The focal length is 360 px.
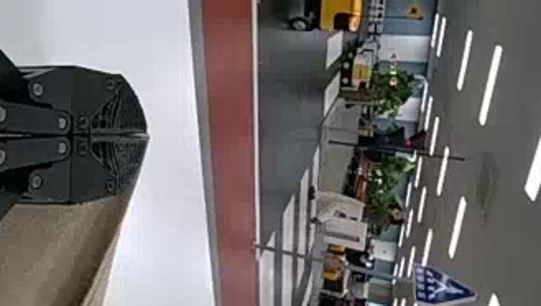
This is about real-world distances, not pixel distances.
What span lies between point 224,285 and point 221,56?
1923 mm

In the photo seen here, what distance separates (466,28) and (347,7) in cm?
578.8

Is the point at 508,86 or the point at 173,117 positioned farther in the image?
the point at 508,86

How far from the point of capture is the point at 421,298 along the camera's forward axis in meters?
2.992

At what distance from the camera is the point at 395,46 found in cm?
1436.7

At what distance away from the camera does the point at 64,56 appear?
0.343 m

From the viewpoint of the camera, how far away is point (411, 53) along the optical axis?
14245 millimetres

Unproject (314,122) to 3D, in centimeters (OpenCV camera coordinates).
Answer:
(75.5, -52.6, 610.2)

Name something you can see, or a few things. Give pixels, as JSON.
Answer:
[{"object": "towel", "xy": [40, 260]}]

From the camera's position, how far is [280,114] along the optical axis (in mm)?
4079

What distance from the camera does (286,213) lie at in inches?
194.88

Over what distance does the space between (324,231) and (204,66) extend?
20.624ft

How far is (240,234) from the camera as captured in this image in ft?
10.913

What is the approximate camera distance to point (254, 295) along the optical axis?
13.063 feet

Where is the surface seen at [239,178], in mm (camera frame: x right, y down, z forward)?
(-273, 218, 3113)

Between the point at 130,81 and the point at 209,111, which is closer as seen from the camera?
the point at 130,81

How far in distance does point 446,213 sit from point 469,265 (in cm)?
226.8

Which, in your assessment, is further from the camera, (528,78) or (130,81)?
(528,78)
